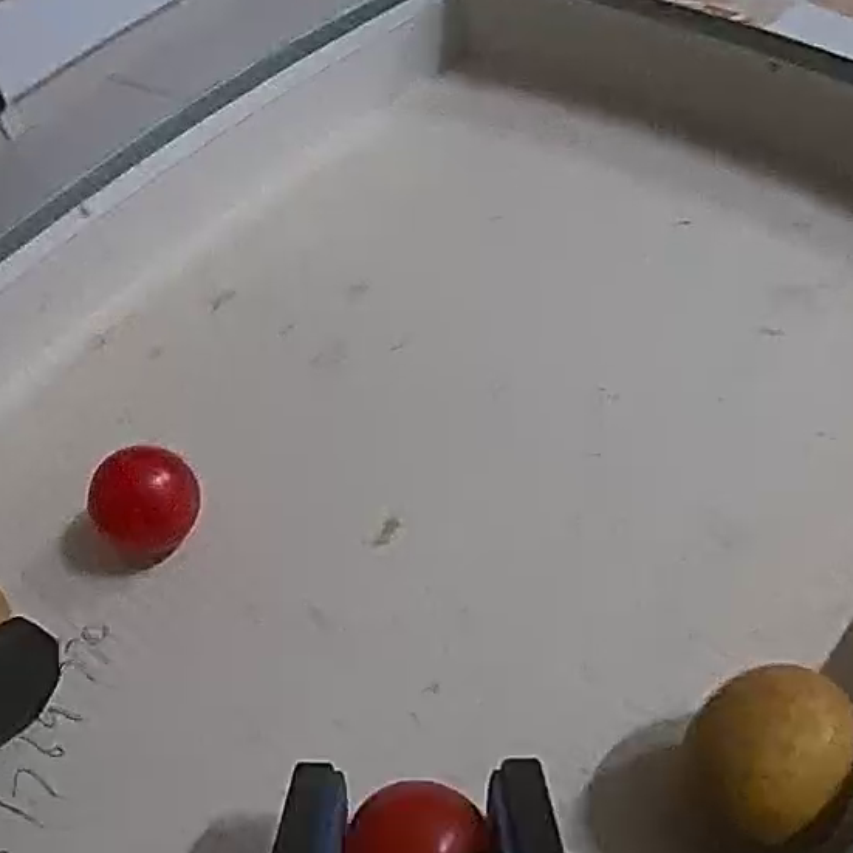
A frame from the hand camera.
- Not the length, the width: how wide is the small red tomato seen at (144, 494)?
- Roughly 2.0 cm
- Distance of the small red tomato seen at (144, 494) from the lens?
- Roughly 16.0 cm
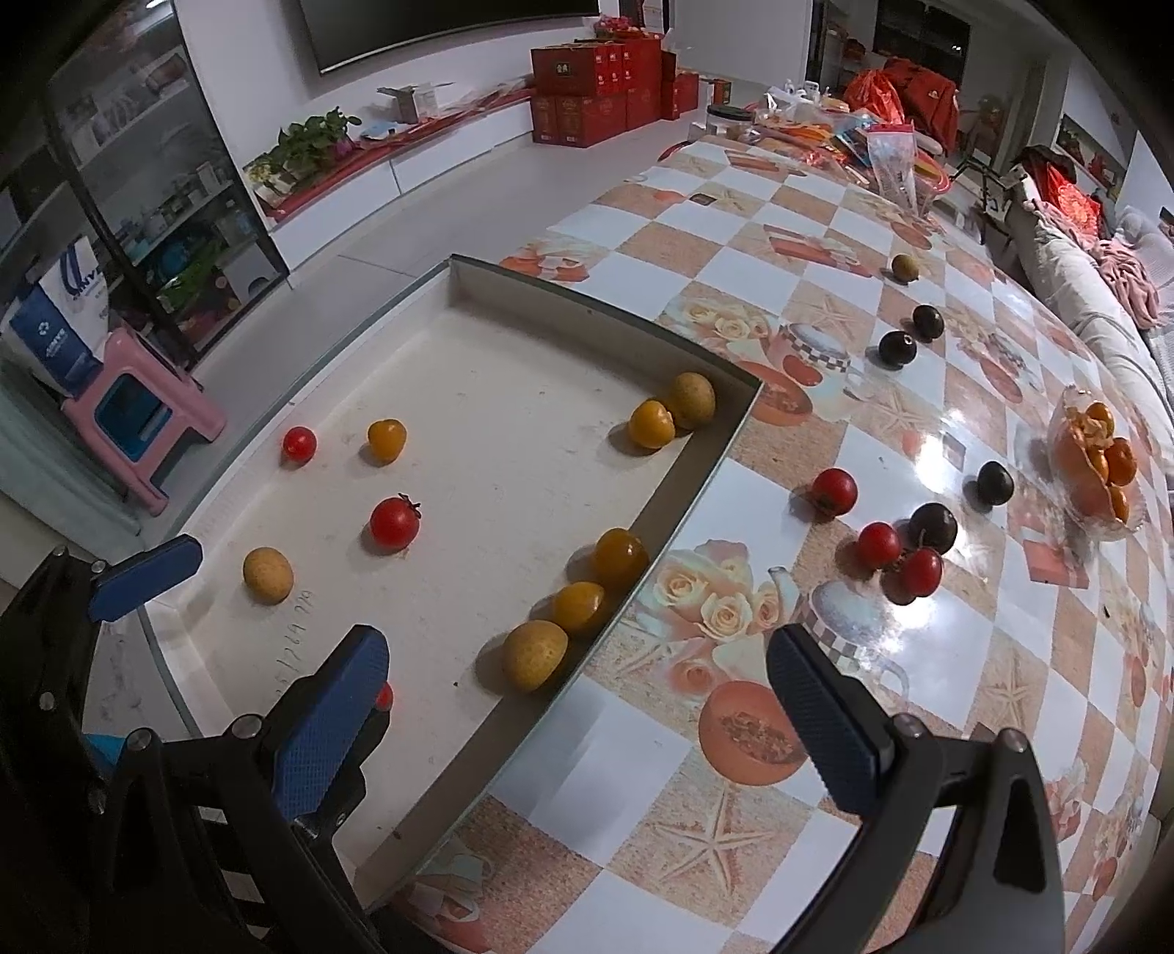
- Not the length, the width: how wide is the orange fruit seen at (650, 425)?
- Roughly 2.2 cm
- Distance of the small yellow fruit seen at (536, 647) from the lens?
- Roughly 14.9 cm
